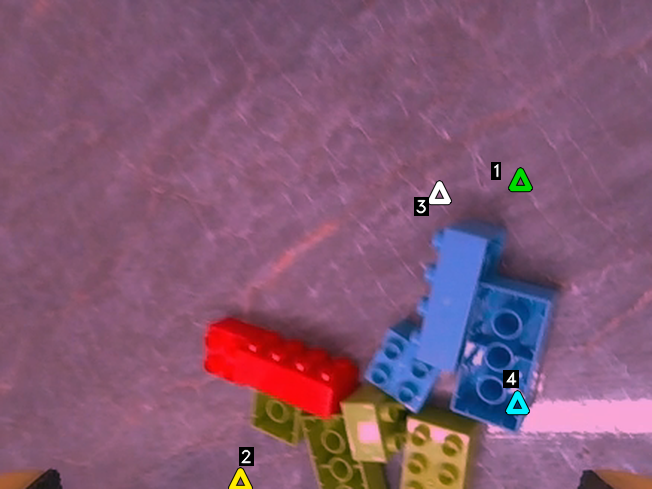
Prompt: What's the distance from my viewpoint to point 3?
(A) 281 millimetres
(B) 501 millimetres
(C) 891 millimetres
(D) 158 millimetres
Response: A

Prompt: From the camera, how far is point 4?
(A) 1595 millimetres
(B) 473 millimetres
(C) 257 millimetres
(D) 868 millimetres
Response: C

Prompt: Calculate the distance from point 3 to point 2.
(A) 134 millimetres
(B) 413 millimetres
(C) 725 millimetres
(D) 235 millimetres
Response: D

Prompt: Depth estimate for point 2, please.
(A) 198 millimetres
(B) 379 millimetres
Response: B

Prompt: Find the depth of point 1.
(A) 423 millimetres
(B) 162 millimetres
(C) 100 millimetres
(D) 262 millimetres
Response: D

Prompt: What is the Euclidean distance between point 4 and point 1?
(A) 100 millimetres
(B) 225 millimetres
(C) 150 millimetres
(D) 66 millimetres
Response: A

